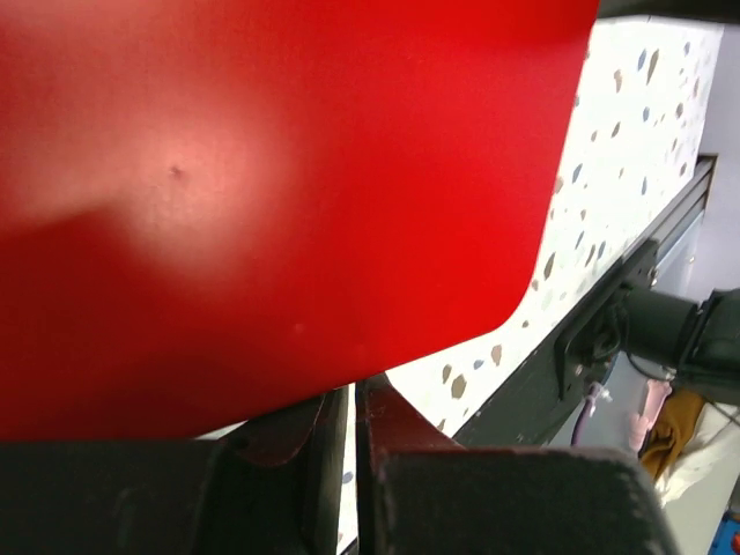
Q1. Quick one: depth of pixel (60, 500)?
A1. 1.2 inches

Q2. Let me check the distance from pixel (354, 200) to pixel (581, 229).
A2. 11.4 inches

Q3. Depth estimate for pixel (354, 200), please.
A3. 3.7 inches

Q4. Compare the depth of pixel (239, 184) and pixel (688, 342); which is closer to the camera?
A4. Pixel (239, 184)

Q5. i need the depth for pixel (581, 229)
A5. 13.3 inches

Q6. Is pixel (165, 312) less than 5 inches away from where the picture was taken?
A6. Yes

